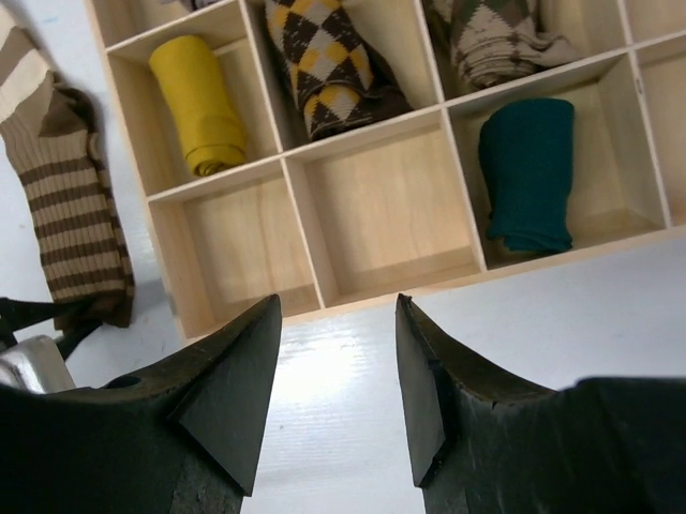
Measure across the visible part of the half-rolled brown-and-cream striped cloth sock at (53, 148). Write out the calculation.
Real size ≈ 24.9 cm
Opposite edges: (25, 31), (94, 317)
Apparent size = √((94 − 25)² + (317 − 31)²) = 294 px
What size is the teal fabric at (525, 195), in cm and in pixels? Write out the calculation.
Real size ≈ 9.2 cm
Opposite edges: (524, 249), (527, 99)
Apparent size = √((527 − 524)² + (249 − 99)²) = 150 px
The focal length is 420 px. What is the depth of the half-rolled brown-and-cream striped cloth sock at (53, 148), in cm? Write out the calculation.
Distance = focal length × real size ÷ apparent size = 420 × 24.9 ÷ 294 = 35.6 cm
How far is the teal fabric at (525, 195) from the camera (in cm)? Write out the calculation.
Distance = focal length × real size ÷ apparent size = 420 × 9.2 ÷ 150 = 25.8 cm
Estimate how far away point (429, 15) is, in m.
0.281
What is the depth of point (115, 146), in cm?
35.5
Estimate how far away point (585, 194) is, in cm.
29.3
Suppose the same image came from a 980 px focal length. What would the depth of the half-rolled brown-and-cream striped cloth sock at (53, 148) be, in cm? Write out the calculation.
Distance = focal length × real size ÷ apparent size = 980 × 24.9 ÷ 294 = 83.0 cm
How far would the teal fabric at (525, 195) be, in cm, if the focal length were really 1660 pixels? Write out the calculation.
Distance = focal length × real size ÷ apparent size = 1660 × 9.2 ÷ 150 = 101.8 cm
